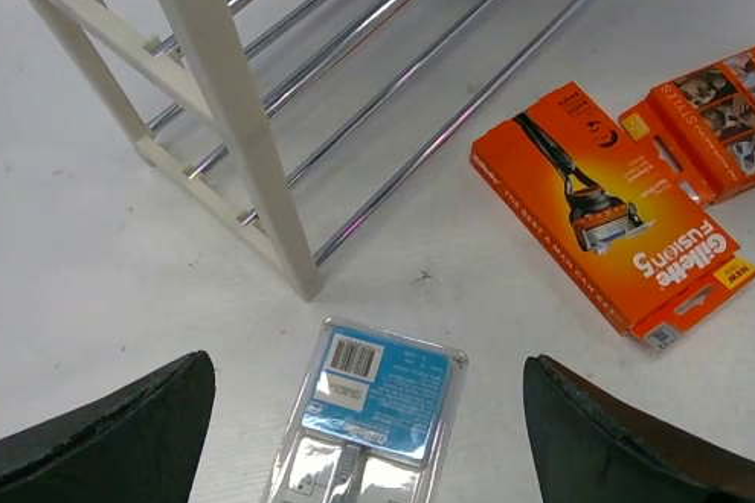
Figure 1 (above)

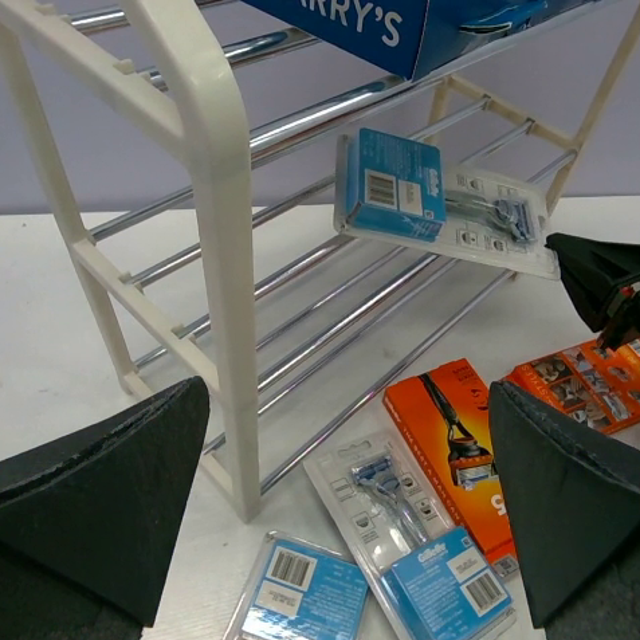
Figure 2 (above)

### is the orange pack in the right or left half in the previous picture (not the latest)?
right

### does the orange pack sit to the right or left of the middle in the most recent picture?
right

